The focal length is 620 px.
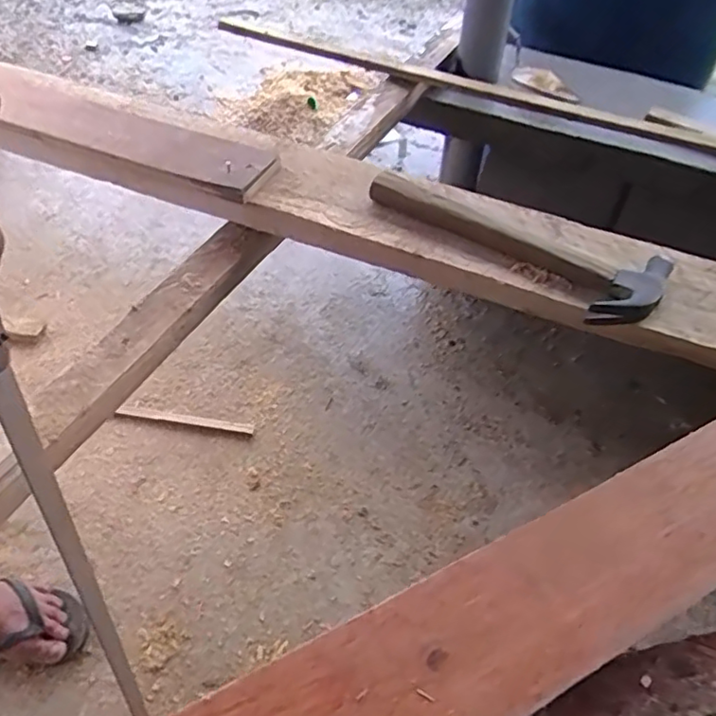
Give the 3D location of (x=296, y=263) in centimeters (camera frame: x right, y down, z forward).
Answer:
(-16.3, -25.1, 165.2)

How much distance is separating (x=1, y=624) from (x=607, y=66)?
4.648 feet

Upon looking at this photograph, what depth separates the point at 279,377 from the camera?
128.7cm

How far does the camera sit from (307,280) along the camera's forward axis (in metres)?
1.530

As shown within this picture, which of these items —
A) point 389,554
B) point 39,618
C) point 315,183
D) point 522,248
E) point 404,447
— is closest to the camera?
point 522,248

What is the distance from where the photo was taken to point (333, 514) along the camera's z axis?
1070mm

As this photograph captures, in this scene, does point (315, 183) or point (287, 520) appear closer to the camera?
point (315, 183)

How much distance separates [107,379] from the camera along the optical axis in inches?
24.73

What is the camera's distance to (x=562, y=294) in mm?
665

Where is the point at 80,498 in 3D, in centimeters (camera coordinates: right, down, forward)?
(-47.5, 24.1, 106.1)

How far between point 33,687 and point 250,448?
485mm

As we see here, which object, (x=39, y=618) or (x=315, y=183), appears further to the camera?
(x=39, y=618)

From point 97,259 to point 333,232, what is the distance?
0.988 m

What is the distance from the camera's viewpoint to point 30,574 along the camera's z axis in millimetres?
978

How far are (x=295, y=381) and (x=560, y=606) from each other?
2.985ft

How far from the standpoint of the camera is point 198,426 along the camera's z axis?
117.4 cm

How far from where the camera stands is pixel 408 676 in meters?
0.393

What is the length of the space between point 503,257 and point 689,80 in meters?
0.687

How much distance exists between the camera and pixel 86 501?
3.478ft

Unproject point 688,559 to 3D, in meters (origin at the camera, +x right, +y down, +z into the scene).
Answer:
(0.236, 0.144, 0.444)

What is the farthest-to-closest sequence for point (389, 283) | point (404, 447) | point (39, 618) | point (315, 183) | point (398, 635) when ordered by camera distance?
point (389, 283) → point (404, 447) → point (39, 618) → point (315, 183) → point (398, 635)

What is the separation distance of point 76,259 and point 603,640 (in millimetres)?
1448
